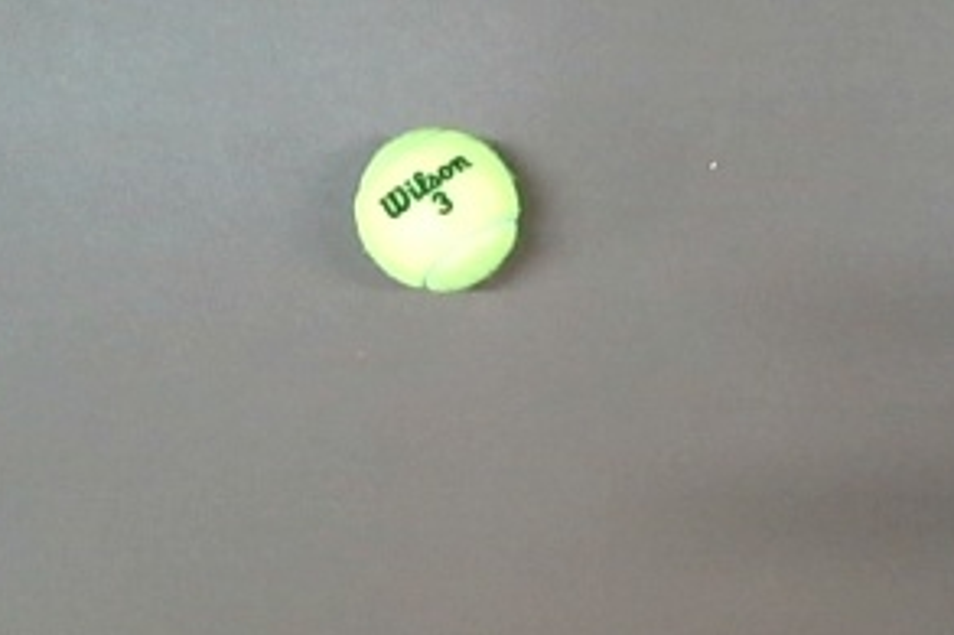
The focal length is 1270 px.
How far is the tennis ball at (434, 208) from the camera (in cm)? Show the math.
Physical size ~ 6.7 cm
Endpoints: (364, 173), (510, 246)
Apparent size = sqrt((510 - 364)**2 + (246 - 173)**2) = 163 px
Depth = focal length * physical size / apparent size = 1270 * 6.7 / 163 = 52.2 cm
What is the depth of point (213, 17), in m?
0.554
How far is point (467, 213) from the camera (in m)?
0.521
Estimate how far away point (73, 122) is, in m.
0.561
